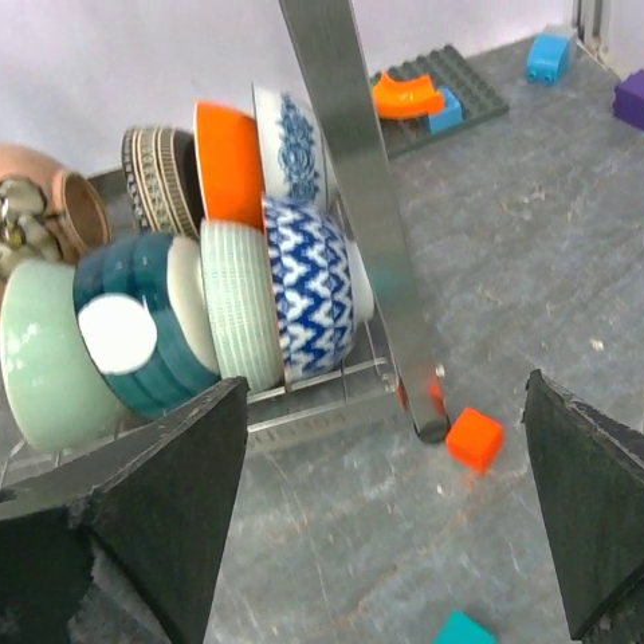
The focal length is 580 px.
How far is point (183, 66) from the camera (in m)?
0.577
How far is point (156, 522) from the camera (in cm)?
9.1
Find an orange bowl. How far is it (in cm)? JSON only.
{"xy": [226, 134], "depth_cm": 37.6}
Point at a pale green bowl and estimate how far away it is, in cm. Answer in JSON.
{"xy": [69, 409], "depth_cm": 30.9}
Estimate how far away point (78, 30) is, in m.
0.530
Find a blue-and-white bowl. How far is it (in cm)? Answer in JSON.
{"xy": [321, 285], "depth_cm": 30.1}
